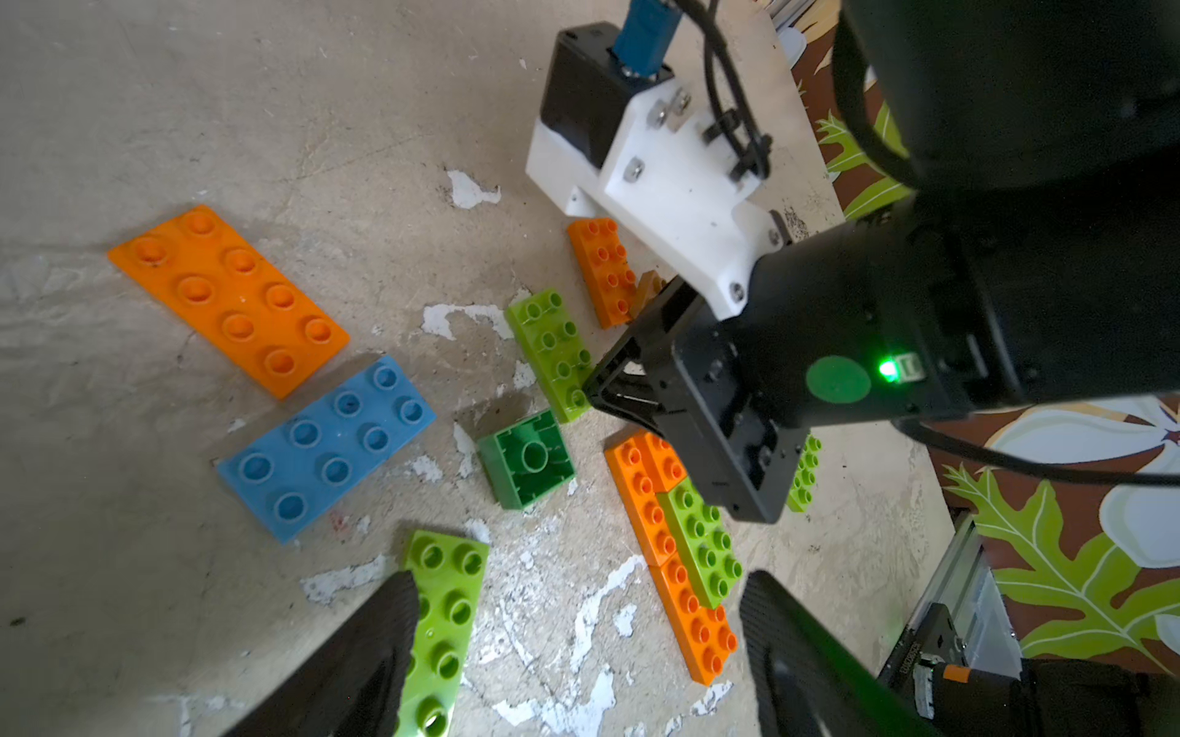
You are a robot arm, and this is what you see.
**Set the gripper width for the blue brick: how wide is it?
(a) 3cm (b) 6cm (c) 1cm**
a

